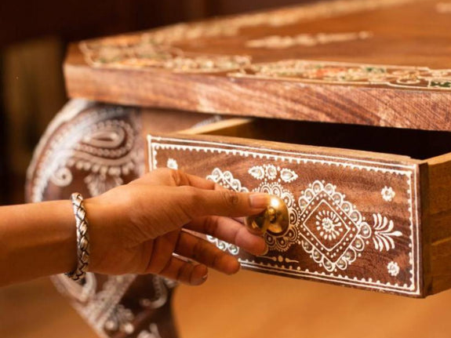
Q1. Find the distance between the braided silver bangle at (80, 238) and the camera.
[a] 32 centimetres
[b] 62 centimetres
[c] 121 centimetres
[d] 236 centimetres
A1. c

Q2. Which object has the greater depth, the open drawer at (371, 196) or the spot at (67, 171)?
[a] the spot at (67, 171)
[b] the open drawer at (371, 196)
A2. a

Q3. From the camera's point of view, how much farther is the spot at (98, 303) than the drawer front at (322, 210)?
[a] 30 centimetres
[b] 60 centimetres
A3. a

Q4. How far off is the spot at (380, 216) from whoever took this picture?
[a] 118 centimetres
[b] 28 centimetres
[c] 58 centimetres
A4. a

Q5. Estimate the camera's range to the spot at (75, 223).
[a] 121 centimetres
[b] 225 centimetres
A5. a

Q6. how far the open drawer at (371, 196) from the drawer front at (322, 210)
[a] 5 centimetres
[b] 7 centimetres
[c] 2 centimetres
[d] 3 centimetres
A6. a

Q7. What's the as-the-crow-flies distance from the braided silver bangle at (80, 238) to the spot at (380, 216)?
[a] 20 centimetres
[b] 37 centimetres
[c] 68 centimetres
A7. a

